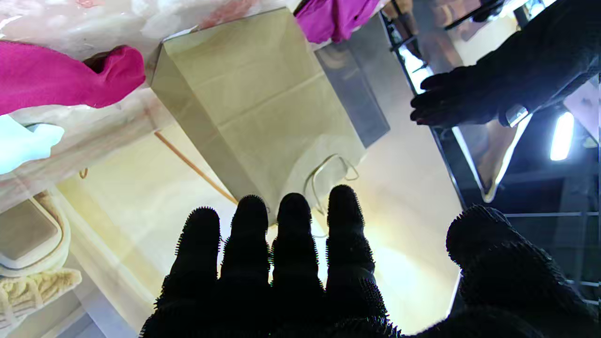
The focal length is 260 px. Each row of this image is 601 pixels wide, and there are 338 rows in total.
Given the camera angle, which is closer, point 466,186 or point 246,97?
point 246,97

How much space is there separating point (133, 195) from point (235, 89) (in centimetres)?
42.5

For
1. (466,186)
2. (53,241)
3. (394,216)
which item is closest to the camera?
(53,241)

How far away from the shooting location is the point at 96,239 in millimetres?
531

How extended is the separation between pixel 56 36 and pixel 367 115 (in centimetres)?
92.3

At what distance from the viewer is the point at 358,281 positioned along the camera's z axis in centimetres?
8.7

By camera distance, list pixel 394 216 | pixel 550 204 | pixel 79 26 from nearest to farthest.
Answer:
pixel 79 26 → pixel 394 216 → pixel 550 204

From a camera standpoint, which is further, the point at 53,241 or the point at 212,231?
the point at 53,241

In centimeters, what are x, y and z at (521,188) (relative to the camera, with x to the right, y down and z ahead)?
(269.2, 19.8, 304.1)

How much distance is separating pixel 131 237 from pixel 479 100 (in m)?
0.662

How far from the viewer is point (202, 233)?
0.104 m

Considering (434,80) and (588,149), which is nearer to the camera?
(434,80)

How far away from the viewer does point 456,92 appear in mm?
281

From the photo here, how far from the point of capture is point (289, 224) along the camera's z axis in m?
0.105

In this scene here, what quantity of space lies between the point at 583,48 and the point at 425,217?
3.237 feet

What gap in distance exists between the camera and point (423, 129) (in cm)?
113.3

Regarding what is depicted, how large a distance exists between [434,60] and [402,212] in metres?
0.983

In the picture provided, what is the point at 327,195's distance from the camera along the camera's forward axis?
378 millimetres

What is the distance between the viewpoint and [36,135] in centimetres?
27.9

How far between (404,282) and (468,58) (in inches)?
59.48

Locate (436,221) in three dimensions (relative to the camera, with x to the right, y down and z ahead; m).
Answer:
(0.615, 0.219, 1.125)

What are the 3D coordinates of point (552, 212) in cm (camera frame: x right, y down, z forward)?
(277.5, 44.3, 273.5)

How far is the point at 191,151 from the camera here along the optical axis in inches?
26.23
